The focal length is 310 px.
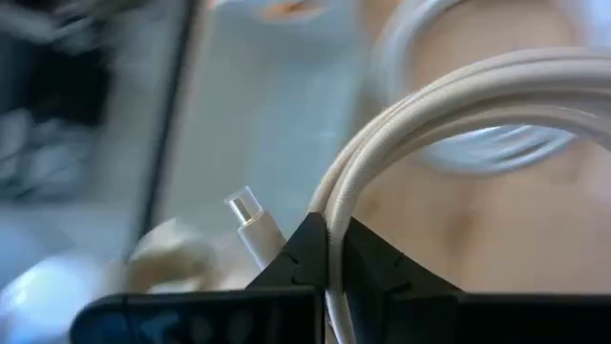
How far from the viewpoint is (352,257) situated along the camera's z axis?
0.08 m

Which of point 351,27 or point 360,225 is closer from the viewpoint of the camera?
point 360,225

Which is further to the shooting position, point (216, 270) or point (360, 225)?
point (216, 270)

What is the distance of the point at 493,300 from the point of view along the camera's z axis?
0.113 feet

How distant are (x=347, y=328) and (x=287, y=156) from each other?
0.759 feet

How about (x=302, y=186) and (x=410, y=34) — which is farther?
(x=302, y=186)

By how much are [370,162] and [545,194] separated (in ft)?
0.56

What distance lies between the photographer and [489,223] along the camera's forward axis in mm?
213

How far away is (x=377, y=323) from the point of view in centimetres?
6.5

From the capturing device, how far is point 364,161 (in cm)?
9.3

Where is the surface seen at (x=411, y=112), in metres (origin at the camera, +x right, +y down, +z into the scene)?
(0.030, -0.018, 0.088)

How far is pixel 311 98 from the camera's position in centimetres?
30.4

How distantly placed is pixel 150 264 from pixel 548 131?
35.4cm

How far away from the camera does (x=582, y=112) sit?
0.09m

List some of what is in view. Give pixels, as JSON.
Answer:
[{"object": "small white plug", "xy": [250, 215]}, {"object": "cable strands", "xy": [449, 105]}]

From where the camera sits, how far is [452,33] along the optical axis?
0.784ft

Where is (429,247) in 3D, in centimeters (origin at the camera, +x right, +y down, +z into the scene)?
(9.1, 5.4, 23.2)

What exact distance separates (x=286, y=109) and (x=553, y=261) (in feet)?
0.82
